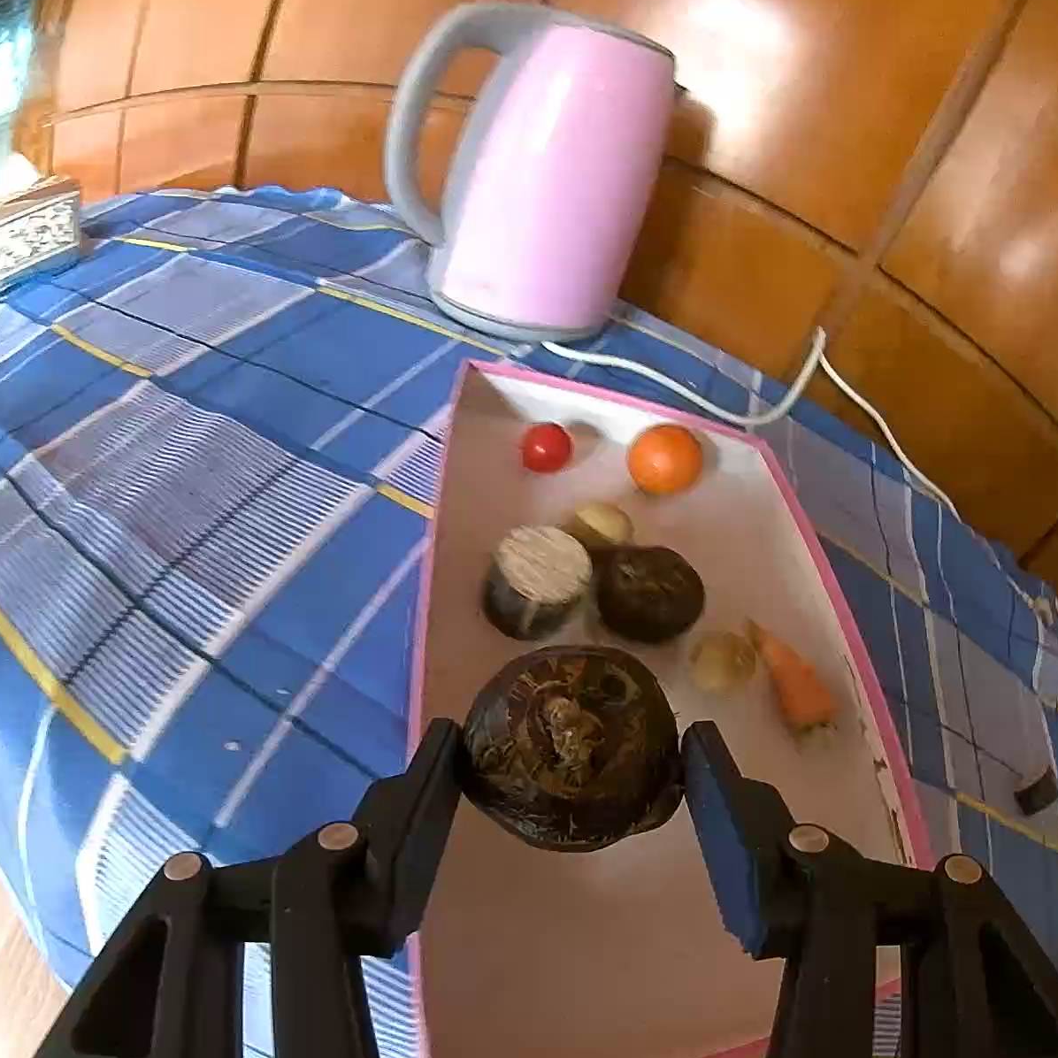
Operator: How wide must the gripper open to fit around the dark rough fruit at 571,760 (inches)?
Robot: about 1.7 inches
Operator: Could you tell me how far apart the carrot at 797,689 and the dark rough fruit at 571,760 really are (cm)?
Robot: about 15.2 centimeters
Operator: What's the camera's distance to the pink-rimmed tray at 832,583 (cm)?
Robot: about 24.7 centimeters
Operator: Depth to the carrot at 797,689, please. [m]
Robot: about 0.213 meters
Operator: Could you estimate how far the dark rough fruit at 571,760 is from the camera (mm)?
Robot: about 96 millimeters
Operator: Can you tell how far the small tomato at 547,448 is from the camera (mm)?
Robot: about 252 millimeters
